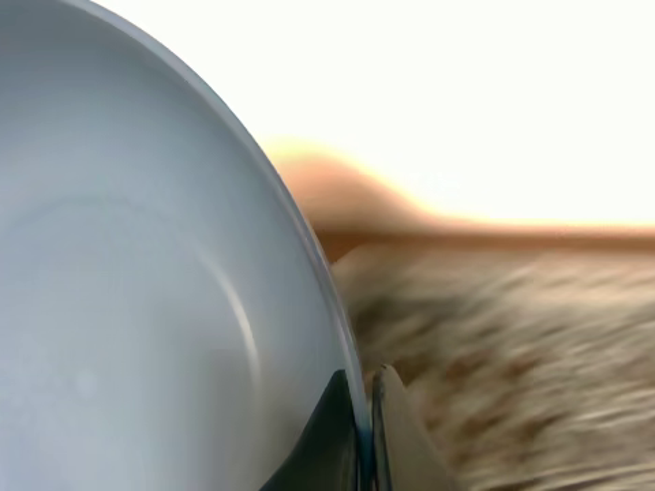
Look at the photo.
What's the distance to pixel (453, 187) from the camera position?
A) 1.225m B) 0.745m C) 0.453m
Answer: C
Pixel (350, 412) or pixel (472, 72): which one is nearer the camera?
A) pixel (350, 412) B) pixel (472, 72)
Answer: A
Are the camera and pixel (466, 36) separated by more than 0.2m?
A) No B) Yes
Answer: B
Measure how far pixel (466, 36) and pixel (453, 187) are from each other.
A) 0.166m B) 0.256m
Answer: A
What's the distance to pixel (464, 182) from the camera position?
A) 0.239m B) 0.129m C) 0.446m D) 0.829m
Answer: C
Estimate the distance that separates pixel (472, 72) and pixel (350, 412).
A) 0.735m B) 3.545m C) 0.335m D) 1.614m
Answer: C
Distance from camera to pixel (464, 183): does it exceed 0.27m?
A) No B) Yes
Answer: B
